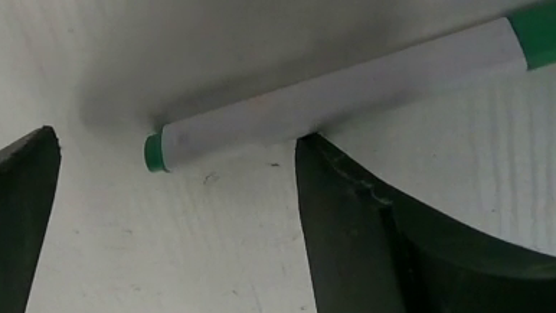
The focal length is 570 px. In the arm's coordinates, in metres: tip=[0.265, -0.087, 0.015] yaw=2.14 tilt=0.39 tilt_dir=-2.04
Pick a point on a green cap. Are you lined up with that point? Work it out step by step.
Green cap: pixel (153, 143)
Going straight down, the gripper lands at: (177, 144)
Gap right in the image: about -0.007 m
Gap up in the image: about -0.002 m
Image right, in the arm's axes = (cos(yaw), sin(yaw)) = (cos(2.14), sin(2.14)) = (-0.539, 0.842)
Image up, in the arm's axes = (-sin(yaw), cos(yaw)) = (-0.842, -0.539)
Move = gap right * image right + gap up * image up = -0.007 * (-0.539, 0.842) + (-0.002) * (-0.842, -0.539) = (0.005, -0.005) m
Goal = tip + move = (0.265, -0.087) + (0.005, -0.005) = (0.270, -0.092) m
Distance to move = sqrt(0.005^2 + (-0.005)^2) = 0.007 m
Lined up (within 0.02 m)? 0.007 < 0.02, so yes
